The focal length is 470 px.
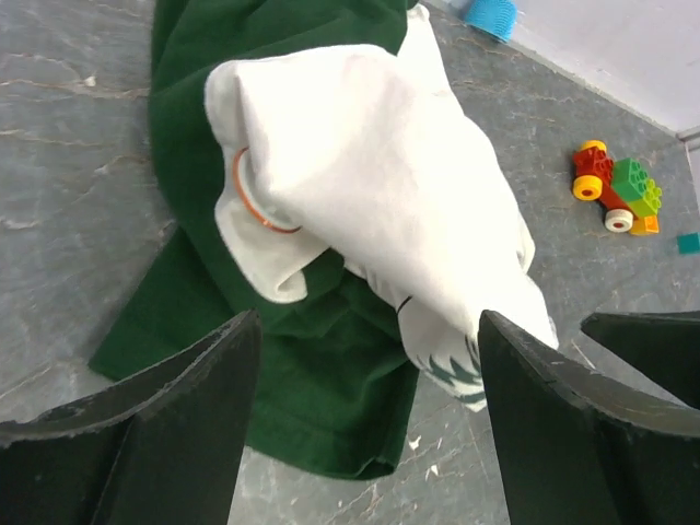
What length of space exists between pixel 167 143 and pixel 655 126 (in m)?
0.678

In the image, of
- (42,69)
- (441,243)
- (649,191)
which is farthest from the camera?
(649,191)

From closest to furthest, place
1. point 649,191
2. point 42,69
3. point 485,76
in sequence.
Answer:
point 42,69, point 485,76, point 649,191

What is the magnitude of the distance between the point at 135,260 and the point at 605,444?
0.723 ft

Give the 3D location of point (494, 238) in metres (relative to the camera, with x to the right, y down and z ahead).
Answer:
(0.059, -0.009, 0.188)

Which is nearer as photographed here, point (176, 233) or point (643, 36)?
point (176, 233)

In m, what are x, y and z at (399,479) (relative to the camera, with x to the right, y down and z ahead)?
(0.032, 0.137, 0.296)

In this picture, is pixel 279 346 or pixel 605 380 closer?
pixel 605 380

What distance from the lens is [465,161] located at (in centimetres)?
19.3

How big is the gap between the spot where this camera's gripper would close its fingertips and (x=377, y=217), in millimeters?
49

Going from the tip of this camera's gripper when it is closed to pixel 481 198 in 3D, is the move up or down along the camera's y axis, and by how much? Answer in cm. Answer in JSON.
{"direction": "up", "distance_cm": 4.5}

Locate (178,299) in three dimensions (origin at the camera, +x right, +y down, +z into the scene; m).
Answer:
(-0.083, 0.018, 0.235)

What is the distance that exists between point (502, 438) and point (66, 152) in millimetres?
223

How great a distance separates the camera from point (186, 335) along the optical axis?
23.4 centimetres

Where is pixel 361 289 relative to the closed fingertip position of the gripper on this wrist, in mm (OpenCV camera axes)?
(1, -3, 137)

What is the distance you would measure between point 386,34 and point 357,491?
11.10 inches

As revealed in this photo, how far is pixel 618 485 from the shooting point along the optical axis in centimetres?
6.3

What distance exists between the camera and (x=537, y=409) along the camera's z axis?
0.095 meters

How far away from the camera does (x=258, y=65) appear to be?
19.7 cm

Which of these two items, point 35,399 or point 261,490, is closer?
point 35,399

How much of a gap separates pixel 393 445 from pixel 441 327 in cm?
9.3

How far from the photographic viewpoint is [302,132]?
0.630ft

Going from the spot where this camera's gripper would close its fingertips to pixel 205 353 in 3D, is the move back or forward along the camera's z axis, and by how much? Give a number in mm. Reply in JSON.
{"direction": "back", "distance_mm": 41}

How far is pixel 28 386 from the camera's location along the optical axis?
7.97 inches

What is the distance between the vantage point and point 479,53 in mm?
427

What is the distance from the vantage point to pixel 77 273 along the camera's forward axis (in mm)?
219

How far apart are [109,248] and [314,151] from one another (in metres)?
0.113
